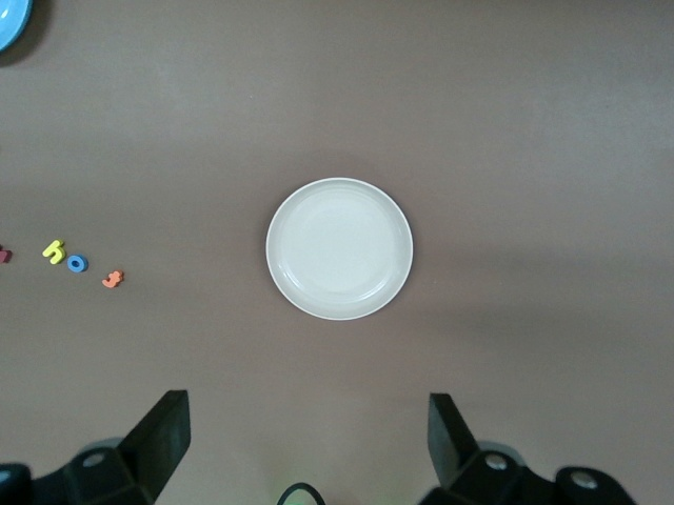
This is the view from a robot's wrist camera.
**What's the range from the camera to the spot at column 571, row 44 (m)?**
0.503 metres, roughly.

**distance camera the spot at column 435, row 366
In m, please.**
Around 0.613 metres.

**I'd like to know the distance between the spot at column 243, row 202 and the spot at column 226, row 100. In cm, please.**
Straight line: 13.5 centimetres.

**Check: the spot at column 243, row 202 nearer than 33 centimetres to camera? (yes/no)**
No

